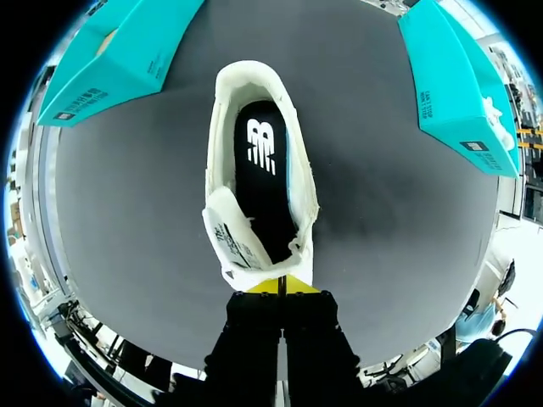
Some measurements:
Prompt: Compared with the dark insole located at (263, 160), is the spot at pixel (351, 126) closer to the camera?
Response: no

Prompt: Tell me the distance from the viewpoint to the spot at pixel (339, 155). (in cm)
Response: approx. 22 cm

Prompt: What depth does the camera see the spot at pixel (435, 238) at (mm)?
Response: approx. 262 mm

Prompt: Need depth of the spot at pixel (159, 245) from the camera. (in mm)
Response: approx. 227 mm

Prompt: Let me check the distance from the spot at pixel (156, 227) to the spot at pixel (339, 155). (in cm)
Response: approx. 28 cm

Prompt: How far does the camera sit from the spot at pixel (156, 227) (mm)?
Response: approx. 221 mm

